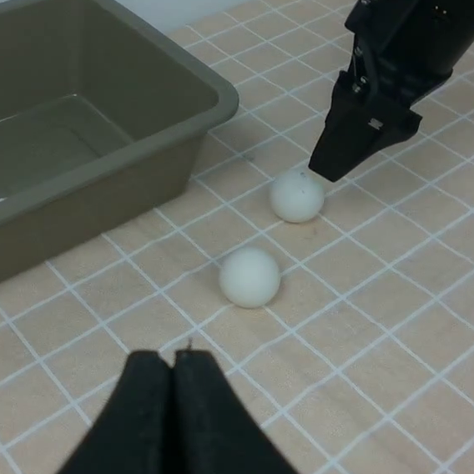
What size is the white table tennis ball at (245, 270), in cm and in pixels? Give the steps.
Physical span ≈ 4.0 cm
Opposite edges: (236, 250), (263, 305)
Span in the image = √((263 − 236)² + (305 − 250)²) = 61 px
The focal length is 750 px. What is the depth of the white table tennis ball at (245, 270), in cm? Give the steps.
Distance = focal length × physical span / span in the image = 750 × 4.0 / 61 = 49.2 cm
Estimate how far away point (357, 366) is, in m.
0.48
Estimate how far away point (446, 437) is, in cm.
44.5
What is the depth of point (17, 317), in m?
0.51
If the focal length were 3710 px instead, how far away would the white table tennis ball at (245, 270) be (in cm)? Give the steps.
Distance = focal length × physical span / span in the image = 3710 × 4.0 / 61 = 243.3 cm
